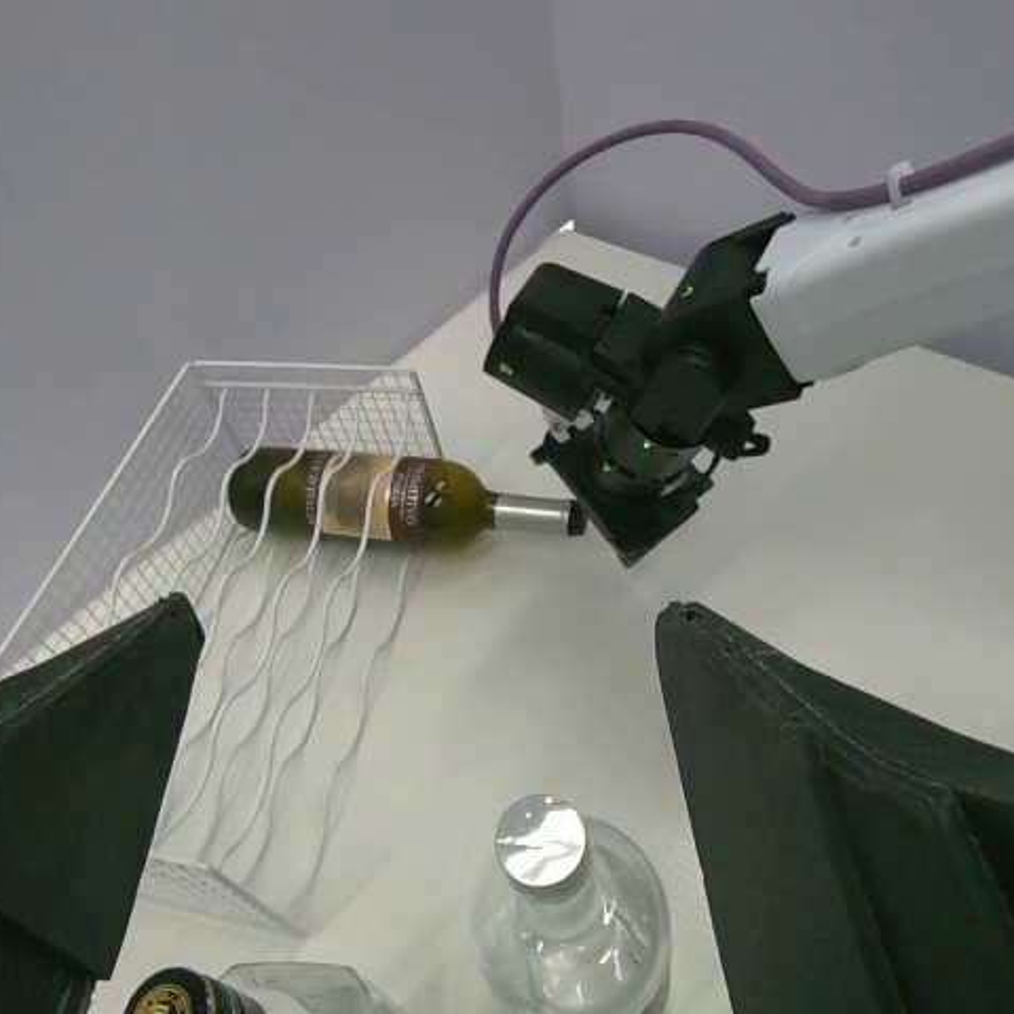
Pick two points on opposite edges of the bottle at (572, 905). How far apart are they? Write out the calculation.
Actual size ≈ 8.5 cm
Opposite edges: (476, 905), (666, 905)
Size in pixels = 666 − 476 = 190 px
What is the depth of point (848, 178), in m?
0.717
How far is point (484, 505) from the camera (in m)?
0.641
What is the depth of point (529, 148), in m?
0.873
